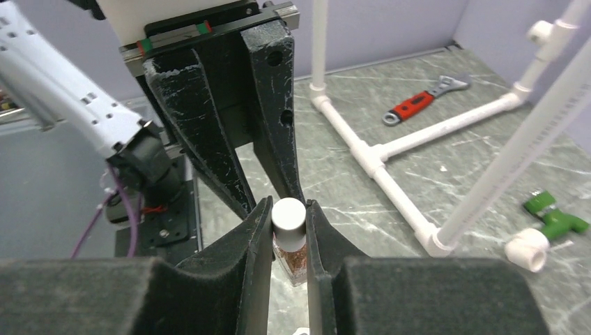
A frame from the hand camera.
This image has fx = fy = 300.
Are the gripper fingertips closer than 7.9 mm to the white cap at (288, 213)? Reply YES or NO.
NO

